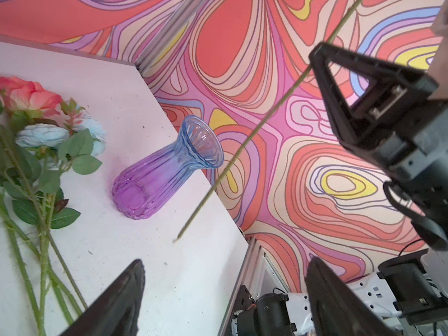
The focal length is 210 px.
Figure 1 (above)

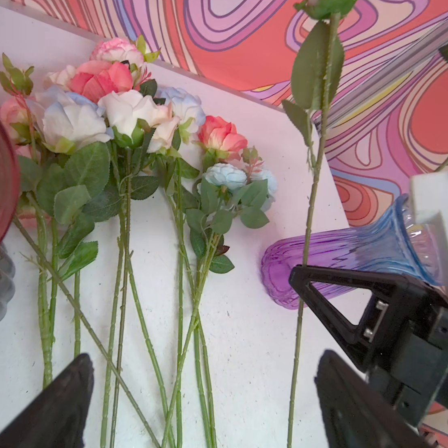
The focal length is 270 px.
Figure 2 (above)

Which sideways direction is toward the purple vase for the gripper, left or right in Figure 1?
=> left
